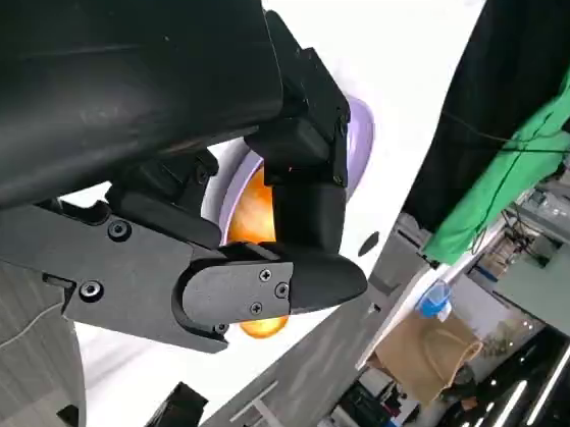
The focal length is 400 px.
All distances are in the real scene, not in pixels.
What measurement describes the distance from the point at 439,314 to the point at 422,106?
949 mm

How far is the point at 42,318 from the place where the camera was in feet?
3.73

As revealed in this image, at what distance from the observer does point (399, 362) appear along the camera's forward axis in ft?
4.38

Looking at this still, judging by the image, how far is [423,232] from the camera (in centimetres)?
94.6

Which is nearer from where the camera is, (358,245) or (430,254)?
(358,245)

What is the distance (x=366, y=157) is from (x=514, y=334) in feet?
17.47

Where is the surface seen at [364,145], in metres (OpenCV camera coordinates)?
(0.083, -0.071, 0.418)

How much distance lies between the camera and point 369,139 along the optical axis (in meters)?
0.41

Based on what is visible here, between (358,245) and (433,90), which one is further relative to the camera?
(358,245)

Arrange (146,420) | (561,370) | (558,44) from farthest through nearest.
(561,370) → (558,44) → (146,420)

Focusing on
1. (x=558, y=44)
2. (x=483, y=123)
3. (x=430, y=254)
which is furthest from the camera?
(x=430, y=254)

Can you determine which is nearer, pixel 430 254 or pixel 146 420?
pixel 146 420

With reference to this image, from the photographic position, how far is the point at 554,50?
60.9 cm

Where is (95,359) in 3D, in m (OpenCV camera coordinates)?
(-0.163, 0.126, 0.341)

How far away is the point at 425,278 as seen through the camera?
1.11m

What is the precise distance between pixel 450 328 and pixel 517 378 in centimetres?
385.1

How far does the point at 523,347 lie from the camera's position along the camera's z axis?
14.752ft

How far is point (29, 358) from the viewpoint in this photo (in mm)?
1193

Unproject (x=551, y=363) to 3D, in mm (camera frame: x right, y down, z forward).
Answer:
(2799, 1584, 4107)

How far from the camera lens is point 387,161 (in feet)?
1.82

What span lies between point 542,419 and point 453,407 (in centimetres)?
91.5

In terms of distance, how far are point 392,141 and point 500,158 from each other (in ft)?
1.13

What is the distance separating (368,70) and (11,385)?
1397mm
